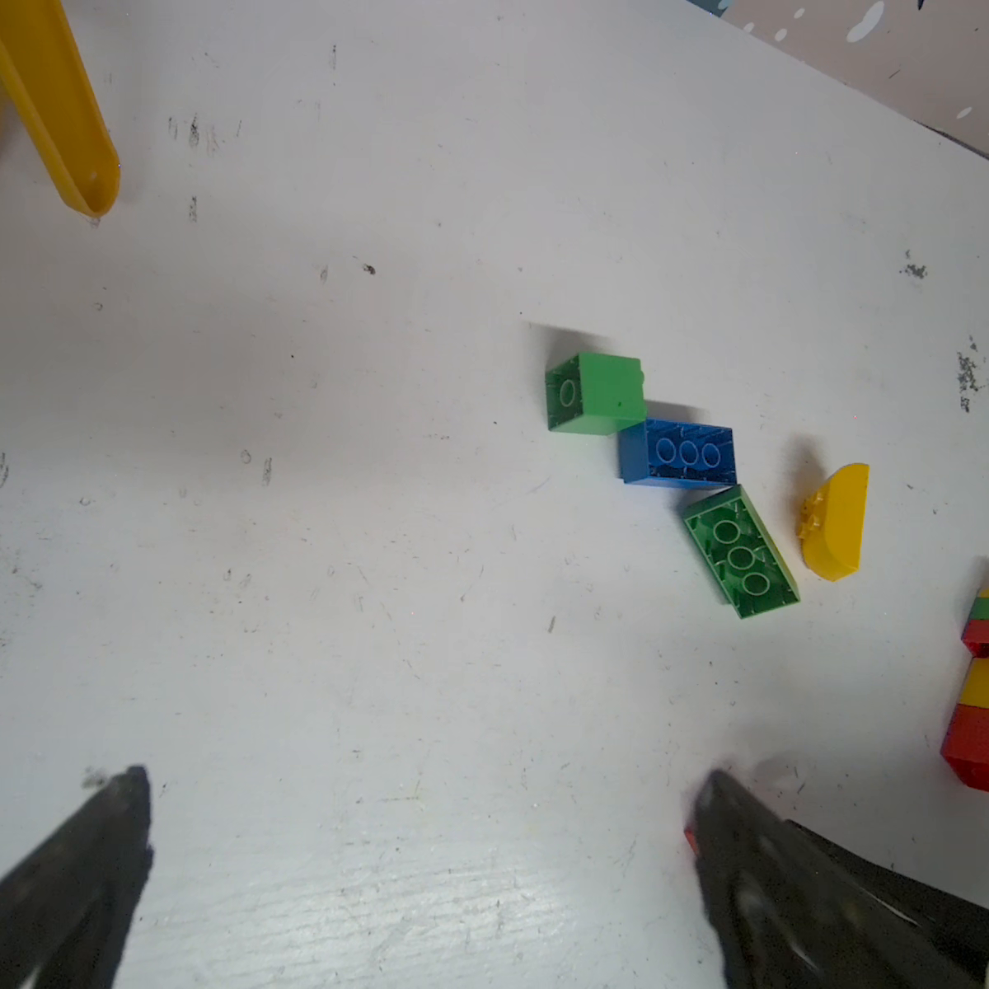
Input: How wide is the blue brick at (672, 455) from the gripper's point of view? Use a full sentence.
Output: The width across the blue brick at (672, 455) works out to 3.4 cm.
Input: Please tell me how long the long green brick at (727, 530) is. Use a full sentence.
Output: Measured along its longest side, the long green brick at (727, 530) is about 6.9 cm.
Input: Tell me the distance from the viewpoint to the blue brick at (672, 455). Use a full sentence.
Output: The camera depth at the blue brick at (672, 455) is 30.2 cm.
